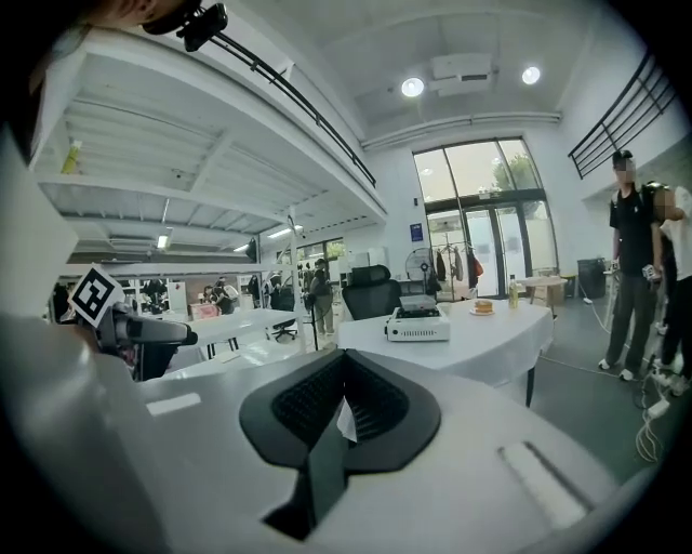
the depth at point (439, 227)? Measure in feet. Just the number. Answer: 12.4
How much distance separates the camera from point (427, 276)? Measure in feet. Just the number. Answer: 11.8
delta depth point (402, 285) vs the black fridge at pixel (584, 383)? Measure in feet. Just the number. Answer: not in frame
